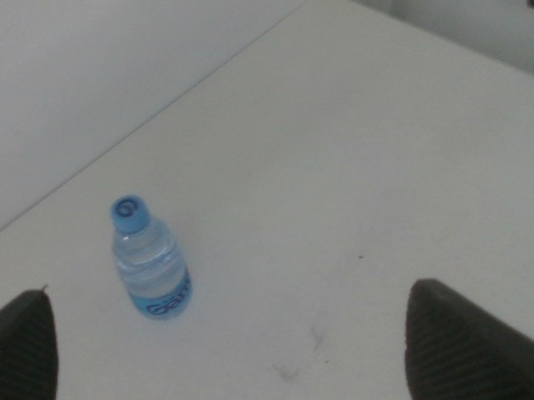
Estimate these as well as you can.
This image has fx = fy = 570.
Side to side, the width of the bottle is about 0.058 m.
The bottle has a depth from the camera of 0.515 m.
